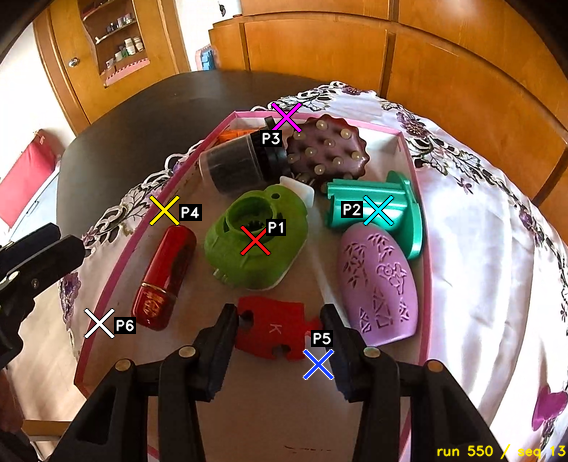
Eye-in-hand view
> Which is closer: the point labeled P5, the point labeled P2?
point labeled P5
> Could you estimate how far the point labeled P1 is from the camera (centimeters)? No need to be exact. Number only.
11
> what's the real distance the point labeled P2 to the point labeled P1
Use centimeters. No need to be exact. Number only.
8
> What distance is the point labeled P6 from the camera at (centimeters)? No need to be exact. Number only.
10
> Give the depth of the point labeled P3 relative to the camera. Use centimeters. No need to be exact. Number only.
22
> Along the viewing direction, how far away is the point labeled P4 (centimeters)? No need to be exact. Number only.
16
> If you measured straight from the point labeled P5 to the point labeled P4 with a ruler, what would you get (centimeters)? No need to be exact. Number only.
15
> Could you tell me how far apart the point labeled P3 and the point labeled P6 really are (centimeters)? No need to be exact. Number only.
25
